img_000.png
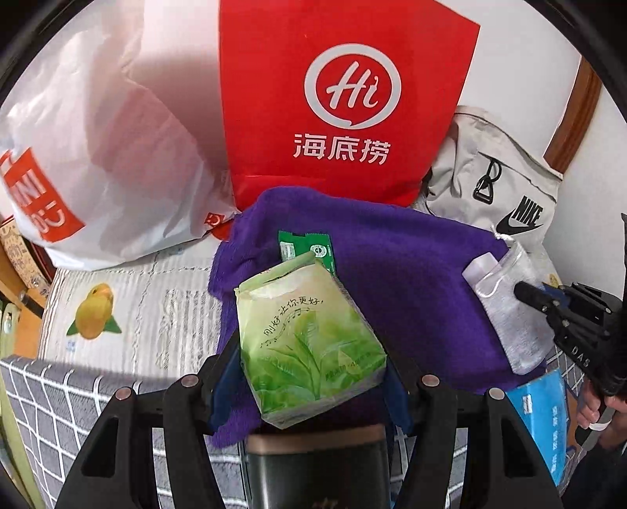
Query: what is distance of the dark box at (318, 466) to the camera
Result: Approximately 10 centimeters.
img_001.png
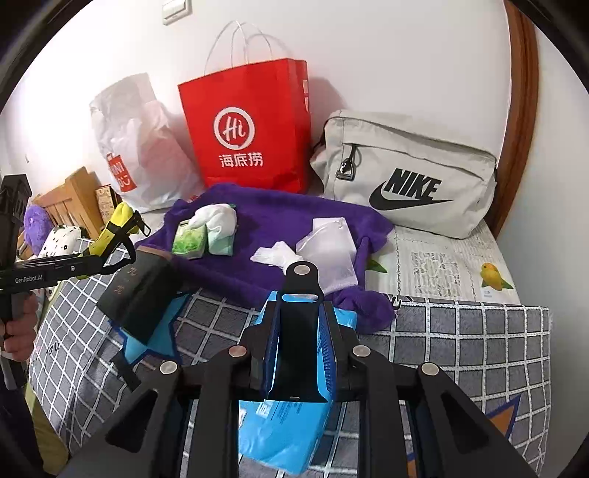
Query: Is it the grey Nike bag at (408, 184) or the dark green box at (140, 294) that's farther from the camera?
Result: The grey Nike bag.
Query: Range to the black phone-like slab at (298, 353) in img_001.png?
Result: Approximately 11 centimeters.
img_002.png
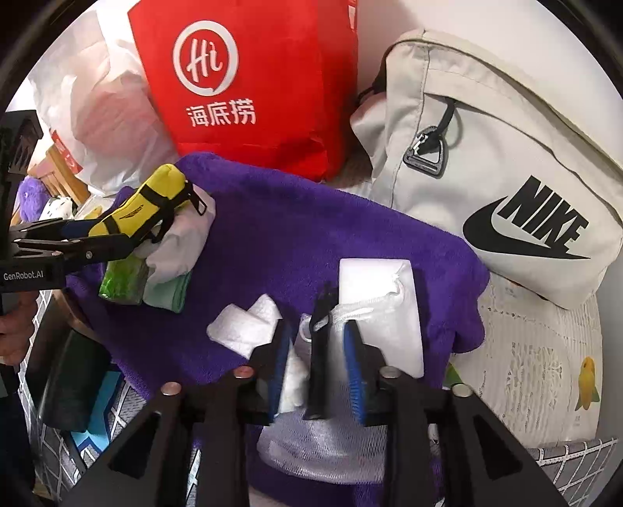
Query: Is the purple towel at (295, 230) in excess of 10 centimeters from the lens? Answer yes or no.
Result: Yes.
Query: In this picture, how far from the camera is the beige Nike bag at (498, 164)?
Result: Approximately 12 centimeters.
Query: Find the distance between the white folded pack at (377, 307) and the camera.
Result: Approximately 13 centimeters.
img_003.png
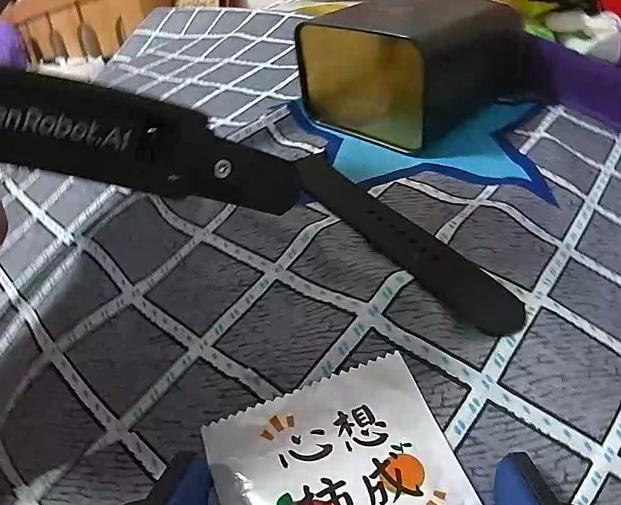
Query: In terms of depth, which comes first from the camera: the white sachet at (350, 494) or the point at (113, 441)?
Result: The white sachet at (350, 494).
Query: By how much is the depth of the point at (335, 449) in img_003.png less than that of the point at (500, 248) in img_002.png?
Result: 4 centimeters.
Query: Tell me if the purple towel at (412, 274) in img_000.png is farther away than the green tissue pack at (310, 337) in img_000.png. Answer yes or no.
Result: Yes.
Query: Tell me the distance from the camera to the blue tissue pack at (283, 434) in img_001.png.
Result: Approximately 12 centimeters.
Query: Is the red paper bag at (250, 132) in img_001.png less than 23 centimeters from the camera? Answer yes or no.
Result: No.
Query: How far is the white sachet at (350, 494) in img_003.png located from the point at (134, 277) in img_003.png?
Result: Approximately 12 centimeters.
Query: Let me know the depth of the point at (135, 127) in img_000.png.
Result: Approximately 12 centimeters.
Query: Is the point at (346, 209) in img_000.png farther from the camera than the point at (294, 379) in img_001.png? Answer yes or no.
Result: Yes.
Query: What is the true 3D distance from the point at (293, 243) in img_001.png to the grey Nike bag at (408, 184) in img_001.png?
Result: Approximately 21 centimeters.
